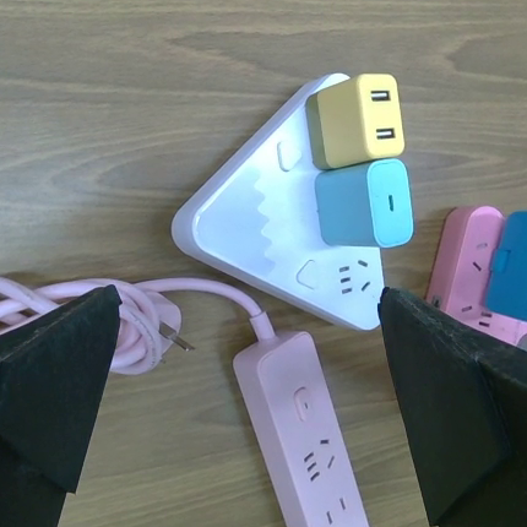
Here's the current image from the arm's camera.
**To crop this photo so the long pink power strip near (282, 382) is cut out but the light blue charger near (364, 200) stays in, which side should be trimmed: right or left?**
left

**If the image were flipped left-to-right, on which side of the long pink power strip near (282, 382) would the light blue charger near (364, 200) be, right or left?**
left

